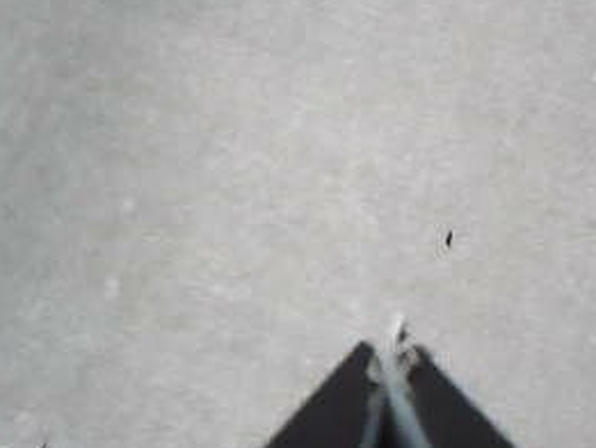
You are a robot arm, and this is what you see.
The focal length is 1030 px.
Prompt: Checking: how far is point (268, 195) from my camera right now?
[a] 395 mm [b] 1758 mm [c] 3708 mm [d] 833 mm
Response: [a] 395 mm

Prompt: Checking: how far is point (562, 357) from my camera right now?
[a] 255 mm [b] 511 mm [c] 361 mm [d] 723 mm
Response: [c] 361 mm

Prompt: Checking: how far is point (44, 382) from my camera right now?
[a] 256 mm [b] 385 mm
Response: [b] 385 mm

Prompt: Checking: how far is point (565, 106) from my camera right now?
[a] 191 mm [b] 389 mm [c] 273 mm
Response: [b] 389 mm

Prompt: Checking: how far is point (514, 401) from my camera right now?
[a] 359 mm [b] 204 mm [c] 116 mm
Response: [a] 359 mm

